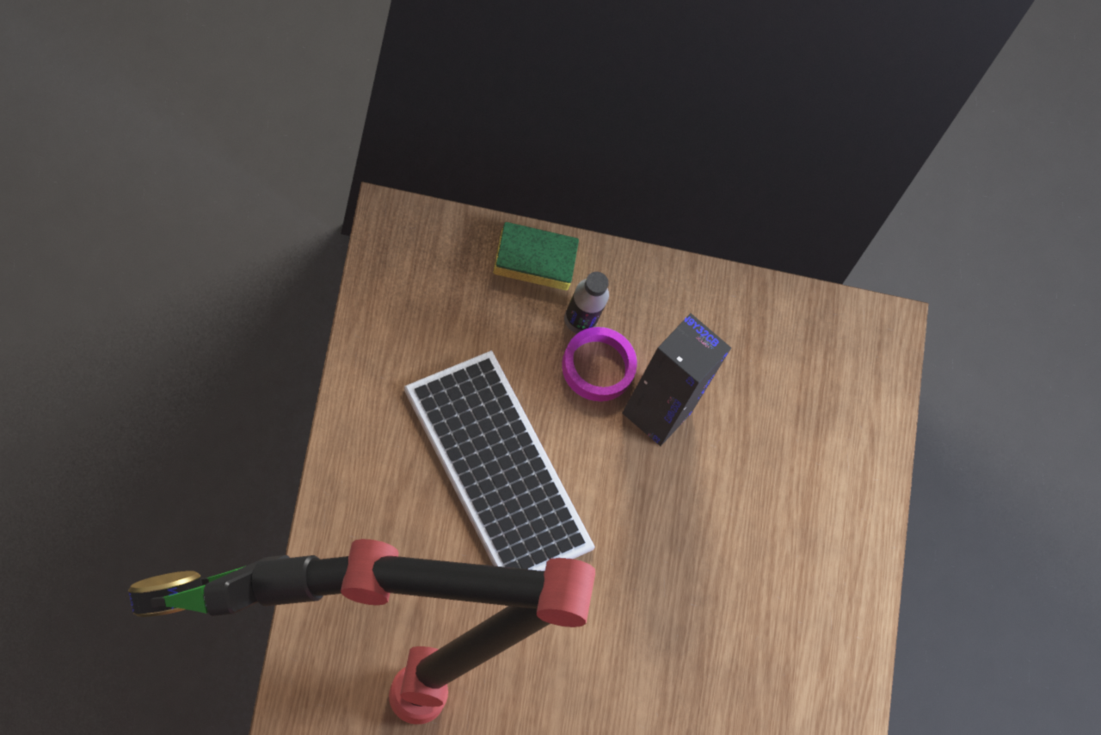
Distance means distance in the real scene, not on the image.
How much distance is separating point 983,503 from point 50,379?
1.578 m

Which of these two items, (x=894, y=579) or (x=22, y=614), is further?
(x=22, y=614)

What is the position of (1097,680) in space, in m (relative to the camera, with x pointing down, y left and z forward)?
(0.522, -0.912, 4.117)

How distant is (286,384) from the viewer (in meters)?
4.071

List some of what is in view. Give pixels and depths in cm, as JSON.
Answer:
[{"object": "can", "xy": [161, 589], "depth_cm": 284.8}, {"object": "box", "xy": [676, 379], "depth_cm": 311.5}]

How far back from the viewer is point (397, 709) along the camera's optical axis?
120.54 inches

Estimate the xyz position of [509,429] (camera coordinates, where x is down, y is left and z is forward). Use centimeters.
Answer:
(8.2, 5.4, 324.1)

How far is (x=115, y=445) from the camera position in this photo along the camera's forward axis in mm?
3980

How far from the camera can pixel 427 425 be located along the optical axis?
3227 mm

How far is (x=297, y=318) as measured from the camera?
4.118 m

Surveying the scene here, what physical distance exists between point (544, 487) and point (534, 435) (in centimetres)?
7.4

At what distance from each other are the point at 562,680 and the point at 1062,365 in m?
1.538

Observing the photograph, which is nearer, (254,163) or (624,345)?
(624,345)

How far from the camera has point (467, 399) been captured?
324.7 centimetres

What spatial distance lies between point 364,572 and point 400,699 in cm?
36.7

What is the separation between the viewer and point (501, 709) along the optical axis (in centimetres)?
311.2

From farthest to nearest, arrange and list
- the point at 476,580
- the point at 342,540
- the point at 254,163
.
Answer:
the point at 254,163 > the point at 342,540 > the point at 476,580

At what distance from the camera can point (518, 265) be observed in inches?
130.69
